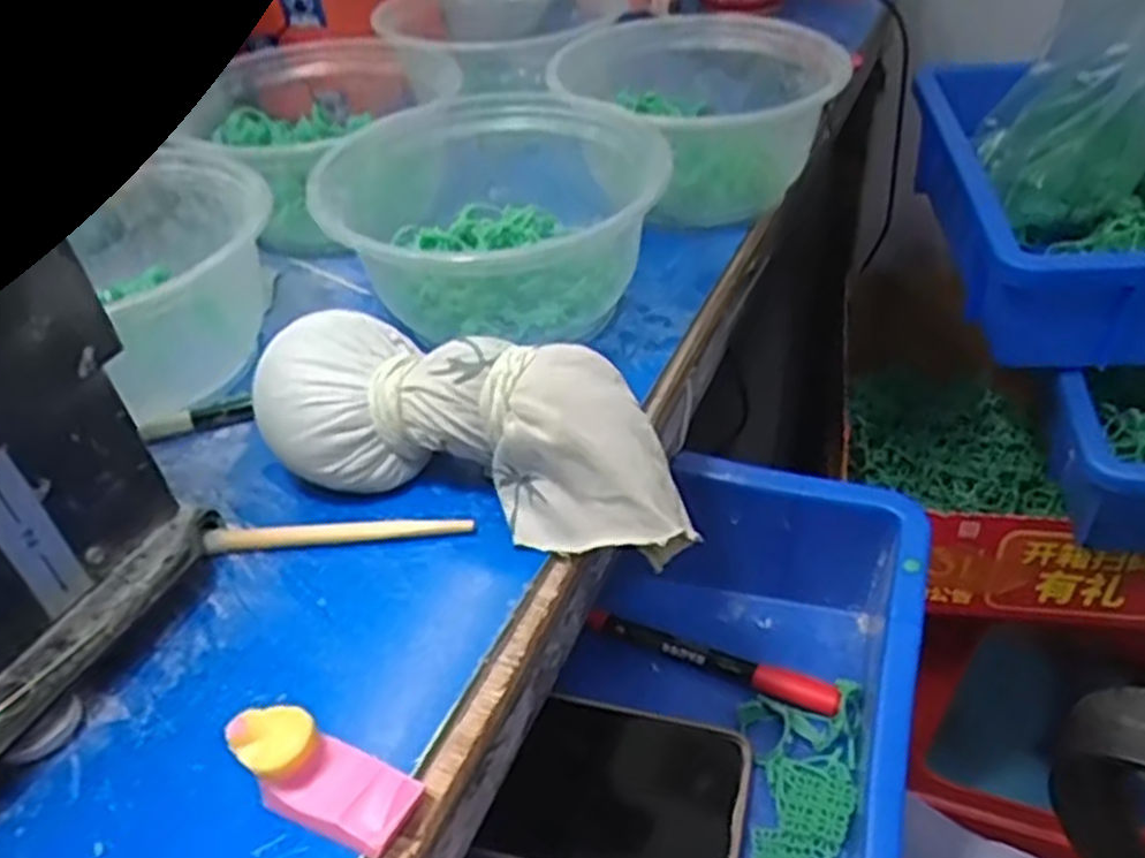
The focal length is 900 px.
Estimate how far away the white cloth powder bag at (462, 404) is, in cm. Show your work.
Edge pixels: (253, 399), (668, 466)
True span ≈ 13.7 cm
Apparent span = sqrt((668 - 253)^2 + (466 - 399)^2) = 420 px
Depth = focal length * true span / apparent span = 900 * 13.7 / 420 = 29.4 cm
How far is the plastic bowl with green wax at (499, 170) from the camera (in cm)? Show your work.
Edge pixels: (305, 193), (664, 191)
True span ≈ 14.6 cm
Apparent span = sqrt((664 - 305)^2 + (193 - 191)^2) = 359 px
Depth = focal length * true span / apparent span = 900 * 14.6 / 359 = 36.6 cm
